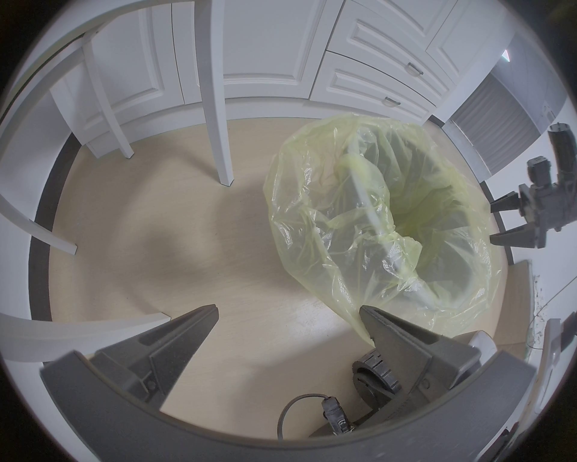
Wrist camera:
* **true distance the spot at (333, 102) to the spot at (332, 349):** 0.76 m.
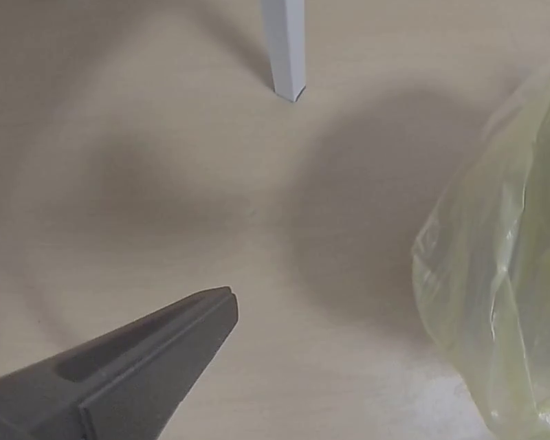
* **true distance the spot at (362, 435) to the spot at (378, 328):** 0.10 m.
